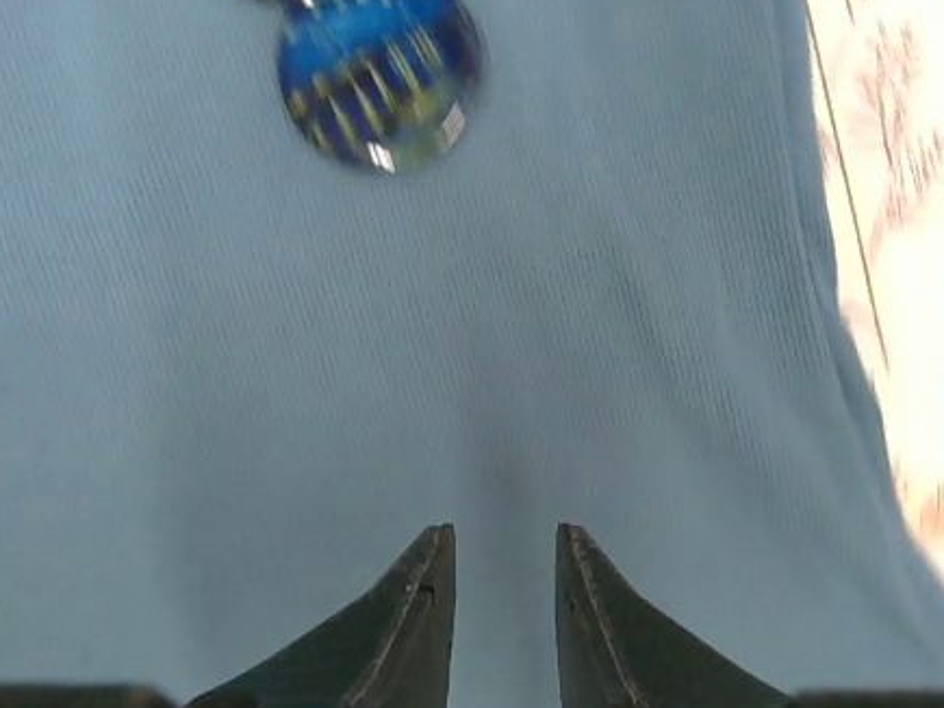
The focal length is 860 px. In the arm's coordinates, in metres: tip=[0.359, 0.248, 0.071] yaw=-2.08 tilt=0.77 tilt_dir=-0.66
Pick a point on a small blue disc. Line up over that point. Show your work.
Small blue disc: at (383, 66)
Going straight down, the gripper lands at: (473, 489)
Gap right in the image ≈ -0.020 m
Gap up in the image ≈ 0.094 m
Image right, in the arm's axes = (cos(yaw), sin(yaw)) = (cos(-2.08), sin(-2.08)) = (-0.487, -0.873)
Image up, in the arm's axes = (-sin(yaw), cos(yaw)) = (0.873, -0.487)
Move = gap right × image right + gap up × image up = -0.020 × (-0.487, -0.873) + 0.094 × (0.873, -0.487) = (0.092, -0.028) m
Target = tip + move = (0.359, 0.248) + (0.092, -0.028) = (0.451, 0.220) m
Distance to move = √(0.092² + (-0.028)²) = 0.096 m
Already lined up (within 0.02 m)? 0.096 ≥ 0.02, so no
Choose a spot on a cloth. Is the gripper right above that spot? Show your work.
Cloth: at (159, 370)
Going straight down, the gripper lands at: (473, 489)
Gap right in the image ≈ -0.071 m
Gap up in the image ≈ 0.029 m
Image right, in the arm's axes = (cos(yaw), sin(yaw)) = (cos(-2.08), sin(-2.08)) = (-0.487, -0.873)
Image up, in the arm's axes = (-sin(yaw), cos(yaw)) = (0.873, -0.487)
Move = gap right × image right + gap up × image up = -0.071 × (-0.487, -0.873) + 0.029 × (0.873, -0.487) = (0.060, 0.048) m
Target = tip + move = (0.359, 0.248) + (0.060, 0.048) = (0.419, 0.296) m
Distance to move = √(0.060² + 0.048²) = 0.077 m
Lined up (within 0.02 m)? 0.077 ≥ 0.02, so no
